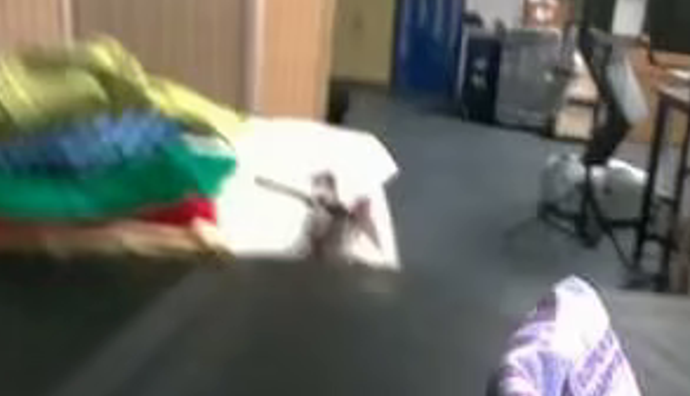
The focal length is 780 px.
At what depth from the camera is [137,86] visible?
73.1 cm

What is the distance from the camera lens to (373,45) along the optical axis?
7.68 meters

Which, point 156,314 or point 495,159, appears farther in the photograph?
point 495,159

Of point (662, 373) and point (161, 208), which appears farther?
point (161, 208)

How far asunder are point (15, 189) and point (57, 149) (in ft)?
0.15

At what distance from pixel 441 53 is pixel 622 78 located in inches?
160.44

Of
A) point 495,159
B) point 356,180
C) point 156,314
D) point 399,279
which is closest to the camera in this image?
point 156,314

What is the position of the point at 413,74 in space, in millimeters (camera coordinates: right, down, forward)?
(681, -1184, 7634)

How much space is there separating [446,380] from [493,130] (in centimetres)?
552.3

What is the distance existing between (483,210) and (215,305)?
130.76 inches

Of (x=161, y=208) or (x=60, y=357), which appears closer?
(x=60, y=357)

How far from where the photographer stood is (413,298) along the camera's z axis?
579mm

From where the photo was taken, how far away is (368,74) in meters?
7.76

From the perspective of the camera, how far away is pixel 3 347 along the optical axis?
489 mm

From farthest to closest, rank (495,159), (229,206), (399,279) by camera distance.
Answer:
(495,159) → (229,206) → (399,279)

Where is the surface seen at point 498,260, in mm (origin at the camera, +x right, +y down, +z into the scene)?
(622, 251, 3099)

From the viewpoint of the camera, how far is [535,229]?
352.7 centimetres

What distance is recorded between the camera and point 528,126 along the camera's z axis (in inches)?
238.34

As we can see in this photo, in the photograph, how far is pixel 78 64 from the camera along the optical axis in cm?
72.5

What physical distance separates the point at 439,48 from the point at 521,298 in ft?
23.33

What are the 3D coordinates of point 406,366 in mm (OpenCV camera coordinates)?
(38, 104, 475)

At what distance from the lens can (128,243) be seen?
65.6 cm

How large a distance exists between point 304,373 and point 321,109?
2.21m
